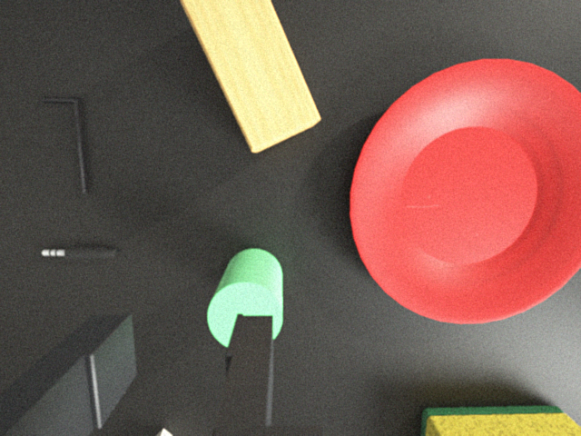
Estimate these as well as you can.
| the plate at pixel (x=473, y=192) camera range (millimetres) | 200 |
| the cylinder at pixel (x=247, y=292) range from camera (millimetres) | 154 |
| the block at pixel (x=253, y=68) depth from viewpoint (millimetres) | 148 |
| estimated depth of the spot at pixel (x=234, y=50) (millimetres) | 147 |
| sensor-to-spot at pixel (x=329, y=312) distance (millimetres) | 216 |
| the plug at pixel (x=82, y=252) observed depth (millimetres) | 197 |
